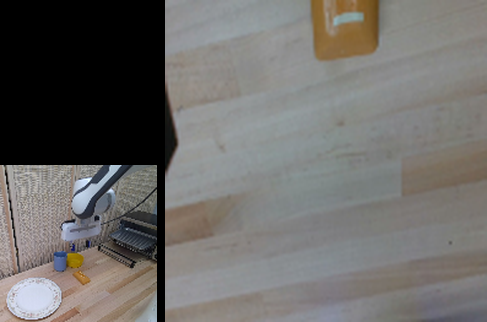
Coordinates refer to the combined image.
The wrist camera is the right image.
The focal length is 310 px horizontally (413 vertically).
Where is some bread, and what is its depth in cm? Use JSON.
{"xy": [345, 29], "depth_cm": 21.7}
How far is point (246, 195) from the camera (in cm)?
30.6
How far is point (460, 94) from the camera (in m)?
0.268
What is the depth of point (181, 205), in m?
0.308
